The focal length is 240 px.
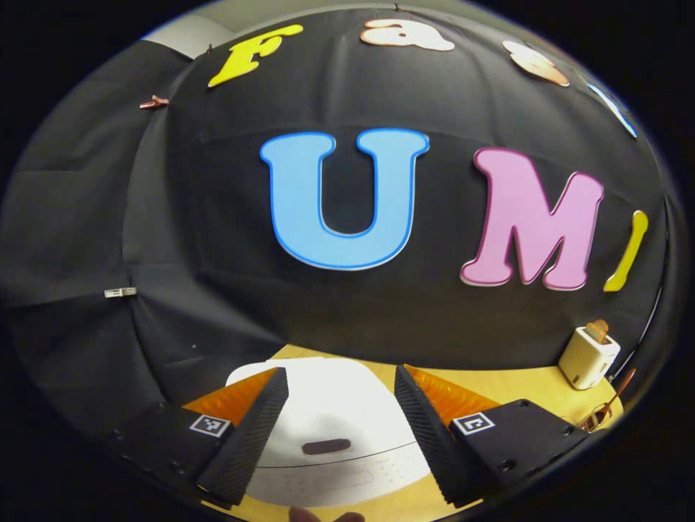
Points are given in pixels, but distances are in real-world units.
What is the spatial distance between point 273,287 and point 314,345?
0.223 metres

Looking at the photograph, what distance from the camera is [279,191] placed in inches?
17.94

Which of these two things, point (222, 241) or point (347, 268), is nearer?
point (347, 268)

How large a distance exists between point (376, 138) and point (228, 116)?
0.382m

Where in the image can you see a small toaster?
(588, 354)

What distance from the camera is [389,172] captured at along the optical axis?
401 mm

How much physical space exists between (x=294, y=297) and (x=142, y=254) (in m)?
0.500

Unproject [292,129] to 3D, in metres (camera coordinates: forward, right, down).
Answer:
(0.408, -0.112, -0.316)

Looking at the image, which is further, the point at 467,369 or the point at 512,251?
the point at 467,369

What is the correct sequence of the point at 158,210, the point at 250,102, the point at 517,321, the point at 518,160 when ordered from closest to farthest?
1. the point at 518,160
2. the point at 250,102
3. the point at 517,321
4. the point at 158,210

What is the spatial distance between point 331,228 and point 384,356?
0.401m

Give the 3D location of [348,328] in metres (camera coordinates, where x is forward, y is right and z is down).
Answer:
(0.558, 0.003, 0.190)

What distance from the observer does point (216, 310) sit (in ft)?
2.082

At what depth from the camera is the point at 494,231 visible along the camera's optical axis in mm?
388

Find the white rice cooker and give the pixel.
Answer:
(329, 406)

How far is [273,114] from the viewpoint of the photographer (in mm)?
403

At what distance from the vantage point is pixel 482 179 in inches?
14.29

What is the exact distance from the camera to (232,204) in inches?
19.47

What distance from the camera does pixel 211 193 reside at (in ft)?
1.634
